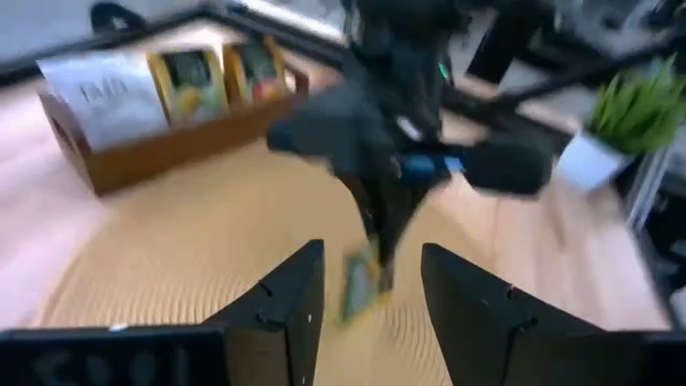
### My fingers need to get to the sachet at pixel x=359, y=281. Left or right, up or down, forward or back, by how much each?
Left 0.1 centimetres; down 9.1 centimetres; forward 12.3 centimetres

